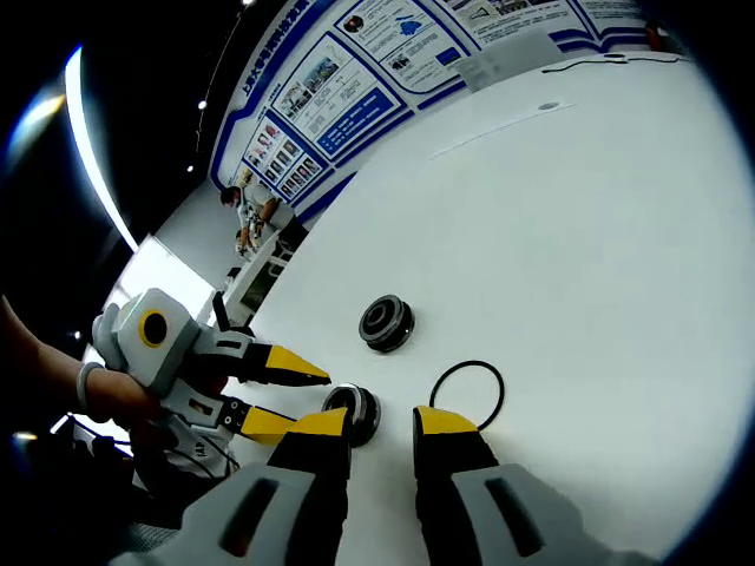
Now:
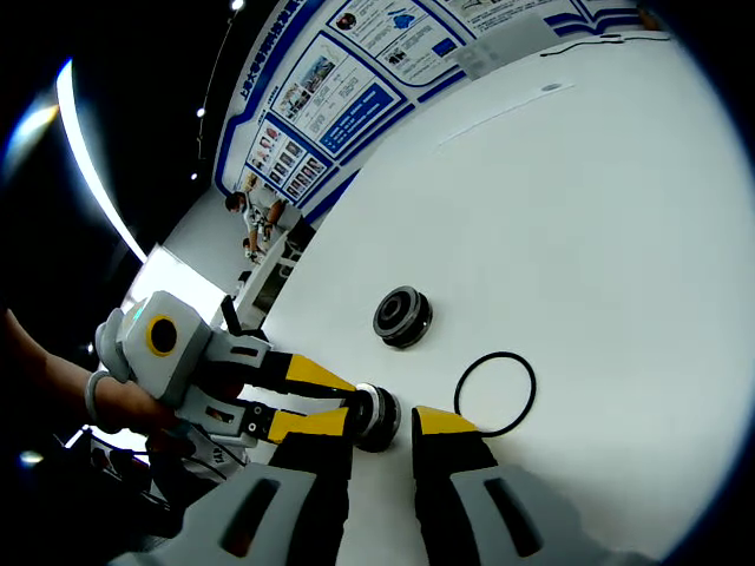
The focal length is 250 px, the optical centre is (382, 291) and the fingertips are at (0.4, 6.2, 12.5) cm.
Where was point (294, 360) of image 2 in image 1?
[273, 351]
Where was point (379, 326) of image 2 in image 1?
[364, 330]
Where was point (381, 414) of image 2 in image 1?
[362, 413]
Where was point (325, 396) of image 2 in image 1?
[301, 384]
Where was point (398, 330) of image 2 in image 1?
[381, 336]
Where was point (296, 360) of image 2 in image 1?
[275, 351]
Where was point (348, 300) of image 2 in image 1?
[336, 304]
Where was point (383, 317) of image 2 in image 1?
[369, 323]
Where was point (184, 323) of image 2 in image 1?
[174, 318]
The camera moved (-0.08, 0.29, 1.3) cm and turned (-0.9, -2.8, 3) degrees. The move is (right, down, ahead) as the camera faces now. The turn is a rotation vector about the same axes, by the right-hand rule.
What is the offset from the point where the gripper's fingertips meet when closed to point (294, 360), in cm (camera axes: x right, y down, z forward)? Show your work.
In image 1: (273, 351)
Lens distortion: small
Corrected for the turn = (273, 351) rotated by (0.9, 2.8, -3) degrees = (291, 351)
Shift in y = 351 - 360 = -9 px, too small to triangulate
Depth ≈ 15.3 cm
Right of the camera ≈ -5.8 cm
Down from the camera ≈ 4.5 cm
From the fingertips = (right, down, depth) - fingertips = (-5.8, 4.5, 15.3) - (0.4, 6.2, 12.5) = (-6.2, -1.7, 2.8) cm
Between the fingers? no
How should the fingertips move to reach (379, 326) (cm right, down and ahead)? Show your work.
In image 1: (364, 330)
Lens distortion: small
Corrected for the turn = (364, 330) rotated by (0.9, 2.8, -3) degrees = (378, 326)
Shift in x = 378 - 379 = -1 px, too small to triangulate
Depth ≈ 17.7 cm
Right of the camera = (x - centre x) · depth / focal length = (379 - 382) · 17.7 / 250 = -0.2 cm
Down from the camera = (y - centre y) · depth / focal length = (326 - 291) · 17.7 / 250 = 2.5 cm
From the fingertips = (right, down, depth) - fingertips = (-0.2, 2.5, 17.7) - (0.4, 6.2, 12.5) = (-0.6, -3.7, 5.2) cm
Between the fingers? no
